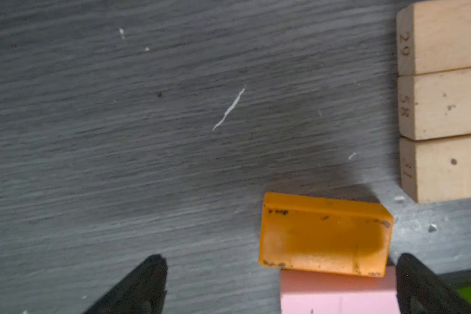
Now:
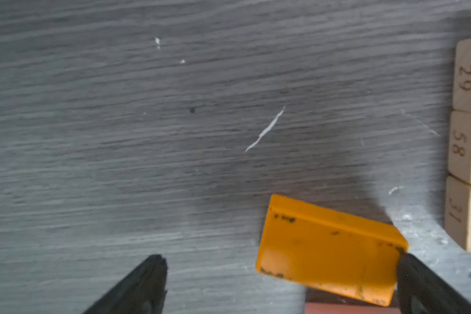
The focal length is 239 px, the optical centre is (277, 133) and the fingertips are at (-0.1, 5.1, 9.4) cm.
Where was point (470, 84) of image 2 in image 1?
[408, 49]
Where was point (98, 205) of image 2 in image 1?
[78, 193]
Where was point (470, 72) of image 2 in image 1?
[406, 39]
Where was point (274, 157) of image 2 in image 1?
[240, 134]
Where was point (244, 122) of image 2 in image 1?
[209, 103]
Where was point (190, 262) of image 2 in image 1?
[170, 241]
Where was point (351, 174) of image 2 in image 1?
[312, 144]
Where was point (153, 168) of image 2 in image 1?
[127, 153]
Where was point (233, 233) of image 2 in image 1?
[207, 210]
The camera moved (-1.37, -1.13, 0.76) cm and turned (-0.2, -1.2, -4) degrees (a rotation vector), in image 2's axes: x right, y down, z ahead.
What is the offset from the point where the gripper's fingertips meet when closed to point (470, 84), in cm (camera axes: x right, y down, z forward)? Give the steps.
Same point in image 1: (408, 49)
Lens distortion: small
With the camera's turn undone = (408, 49) rotated by (0.2, 1.2, 4) degrees = (420, 57)
Disparity in x = 420 - 470 = -50 px
Pixels from centre = 420 - 277 = 143 px
Depth = (focal length * move right - pixels from centre * move ahead) / disparity = (239 * (-1.37) - 143 * 0.76) / (-50) = (-327.43 - 108.68) / (-50) = -436.11 / (-50) = 8.7 cm
Right of the camera = (x - centre x) * depth / focal length = (470 - 277) * 8.7 / 239 = 7.0 cm
Down from the camera = (y - centre y) * depth / focal length = (84 - 133) * 8.7 / 239 = -1.8 cm
Offset = (right, down, depth) - fingertips = (7.0, -1.8, 8.7) - (-0.1, 5.1, 9.4) = (7.1, -6.9, -0.7) cm
Between the fingers? no
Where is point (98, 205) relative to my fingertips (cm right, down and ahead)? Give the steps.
Same point in image 1: (78, 193)
Lens distortion: small
With the camera's turn undone = (78, 193) rotated by (0.2, 1.2, 4) degrees = (83, 177)
Disparity in y = 177 - 205 = -28 px
Pixels from centre = 177 - 133 = 44 px
Depth = (focal length * move down - pixels from centre * move ahead) / disparity = (239 * (-1.13) - 44 * 0.76) / (-28) = (-270.07 - 33.44) / (-28) = -303.51 / (-28) = 10.8 cm
Right of the camera ~ -8.1 cm
Down from the camera ~ 3.1 cm
Offset = (right, down, depth) - fingertips = (-8.1, 3.1, 10.8) - (-0.1, 5.1, 9.4) = (-8.0, -2.0, 1.4) cm
Between the fingers? no
